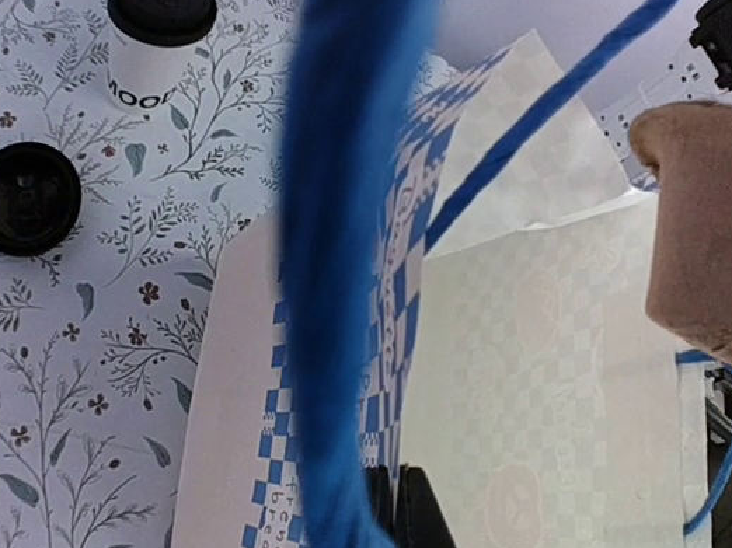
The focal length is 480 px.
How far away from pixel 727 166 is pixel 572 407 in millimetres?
148

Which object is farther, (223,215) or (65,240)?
(223,215)

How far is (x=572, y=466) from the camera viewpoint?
0.185 meters

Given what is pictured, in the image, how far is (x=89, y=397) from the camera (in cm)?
28.9

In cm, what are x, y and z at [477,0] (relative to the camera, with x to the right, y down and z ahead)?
(16.9, -41.9, 63.7)

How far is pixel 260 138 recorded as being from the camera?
0.445m

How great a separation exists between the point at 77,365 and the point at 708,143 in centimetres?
35.9

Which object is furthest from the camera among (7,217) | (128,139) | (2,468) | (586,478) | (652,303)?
(128,139)

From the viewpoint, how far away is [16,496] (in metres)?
0.236

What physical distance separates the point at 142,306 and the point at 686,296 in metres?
0.342

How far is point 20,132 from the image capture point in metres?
0.317

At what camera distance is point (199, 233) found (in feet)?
1.241

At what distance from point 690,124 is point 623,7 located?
690 millimetres

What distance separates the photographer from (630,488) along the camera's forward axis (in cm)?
16.2

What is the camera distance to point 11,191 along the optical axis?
0.966 ft

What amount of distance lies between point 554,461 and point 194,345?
26.3cm

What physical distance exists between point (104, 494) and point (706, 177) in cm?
35.5

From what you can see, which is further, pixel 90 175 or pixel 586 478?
pixel 90 175

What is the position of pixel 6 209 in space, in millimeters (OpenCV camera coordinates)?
(-272, -44, 289)

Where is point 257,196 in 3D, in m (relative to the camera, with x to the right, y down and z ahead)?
(-0.098, -0.068, 0.419)

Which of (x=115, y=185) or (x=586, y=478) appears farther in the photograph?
(x=115, y=185)

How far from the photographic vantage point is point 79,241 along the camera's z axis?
1.054ft

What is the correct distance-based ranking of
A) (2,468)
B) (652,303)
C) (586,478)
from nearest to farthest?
(652,303) < (586,478) < (2,468)
